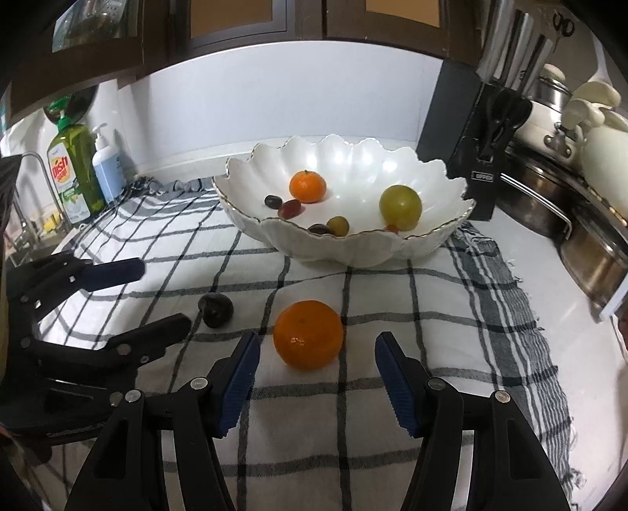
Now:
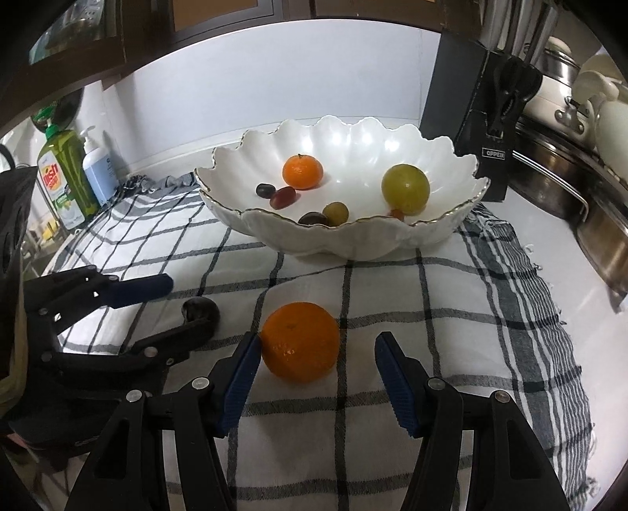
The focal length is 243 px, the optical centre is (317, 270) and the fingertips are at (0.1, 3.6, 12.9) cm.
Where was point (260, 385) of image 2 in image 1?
[270, 372]
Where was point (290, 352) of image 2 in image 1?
[301, 343]
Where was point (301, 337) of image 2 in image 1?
[311, 330]
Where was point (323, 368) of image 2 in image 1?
[328, 357]
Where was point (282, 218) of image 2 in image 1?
[298, 227]
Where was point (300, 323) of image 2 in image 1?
[310, 318]
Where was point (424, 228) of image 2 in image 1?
[415, 242]
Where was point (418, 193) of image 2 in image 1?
[412, 211]
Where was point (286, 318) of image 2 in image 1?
[298, 314]
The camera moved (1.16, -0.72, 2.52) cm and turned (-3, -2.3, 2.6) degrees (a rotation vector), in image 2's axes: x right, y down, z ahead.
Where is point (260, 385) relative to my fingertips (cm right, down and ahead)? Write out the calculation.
Match in image 1: (270, 372)
Lens distortion: too large to triangulate
Depth by eye ≈ 13.1 cm
Right of the camera ≈ -3.4 cm
Down from the camera ≈ 6.9 cm
From the fingertips = (right, down, depth) − fingertips = (-3.4, 6.9, 13.1) − (0.1, 3.6, 12.9) = (-3.5, 3.3, 0.2) cm
If I closed now, would that point be between the fingertips? no
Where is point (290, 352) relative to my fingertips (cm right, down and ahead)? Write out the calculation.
Match in image 1: (301, 343)
Lens distortion: small
Corrected for the turn = (301, 343) rotated by (3, 2.3, -2.6) degrees = (314, 330)
Parallax in x = 314 − 290 = 24 px
Pixels from centre = 314 − 317 = -3 px
Depth = (focal length × move right − pixels from centre × move ahead) ÷ parallax = (243 × 1.16 − (-3) × 2.52) ÷ 24 = (281.88 − (-7.56)) ÷ 24 = 289.44 ÷ 24 = 12.1 cm
Right of the camera ≈ -1.4 cm
Down from the camera ≈ 4.3 cm
From the fingertips = (right, down, depth) − fingertips = (-1.4, 4.3, 12.1) − (0.1, 3.6, 12.9) = (-1.5, 0.7, -0.8) cm
If I closed now, would that point be between the fingertips? yes
